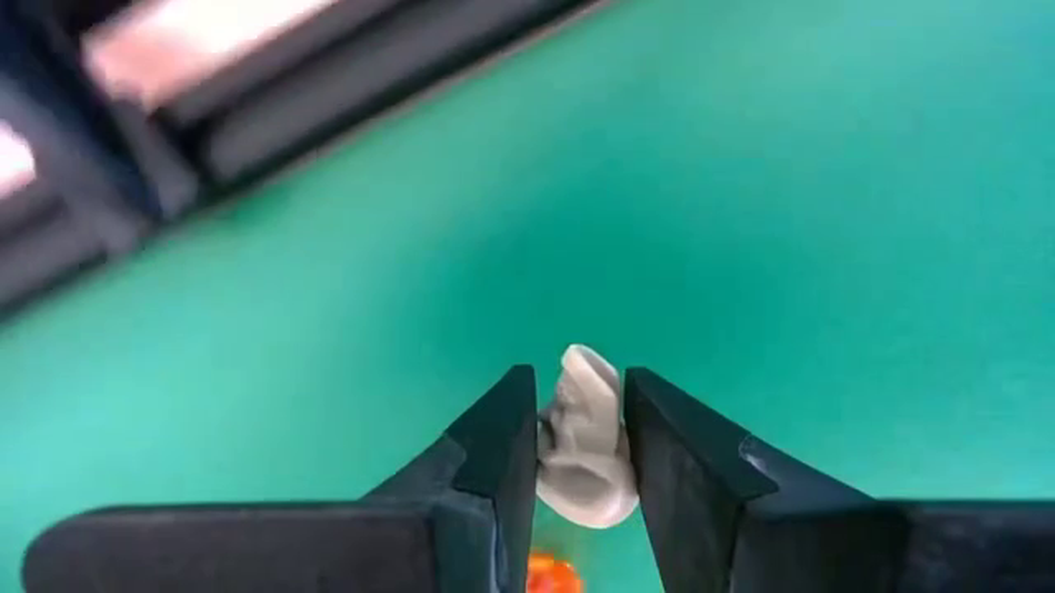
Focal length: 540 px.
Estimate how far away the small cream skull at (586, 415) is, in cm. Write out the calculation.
Real size ≈ 3.5 cm
Opposite edges: (586, 346), (586, 527)
Apparent size = 527 − 346 = 181 px
Distance = focal length × real size ÷ apparent size = 540 × 3.5 ÷ 181 = 10.4 cm
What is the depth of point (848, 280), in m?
0.11
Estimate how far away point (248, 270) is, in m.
0.11
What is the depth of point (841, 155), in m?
0.11
